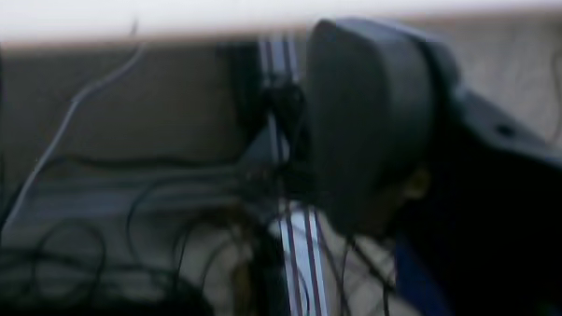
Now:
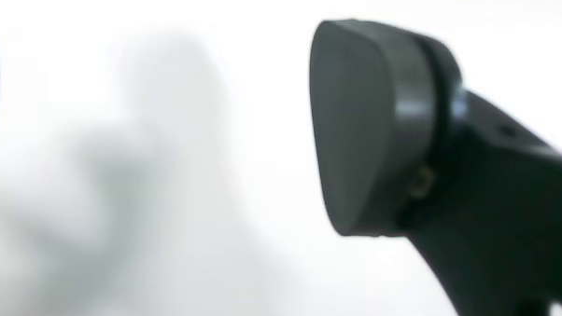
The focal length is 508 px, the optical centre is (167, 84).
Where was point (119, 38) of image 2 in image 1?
out of view
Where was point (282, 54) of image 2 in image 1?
out of view
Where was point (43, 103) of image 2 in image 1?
out of view
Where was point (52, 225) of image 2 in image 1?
out of view
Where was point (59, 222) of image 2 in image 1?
out of view
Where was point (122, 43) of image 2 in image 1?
out of view
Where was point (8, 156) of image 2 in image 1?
out of view
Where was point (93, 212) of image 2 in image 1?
out of view
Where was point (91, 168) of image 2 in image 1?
out of view
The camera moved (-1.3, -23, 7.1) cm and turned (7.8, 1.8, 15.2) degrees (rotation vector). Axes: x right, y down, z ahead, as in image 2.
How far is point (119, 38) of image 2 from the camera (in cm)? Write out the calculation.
Match in image 1: out of view, so can't triangulate
Estimated depth ~ 20.4 cm
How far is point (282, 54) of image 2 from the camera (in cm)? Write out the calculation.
Match in image 1: out of view, so can't triangulate
Estimated depth ~ 20.6 cm
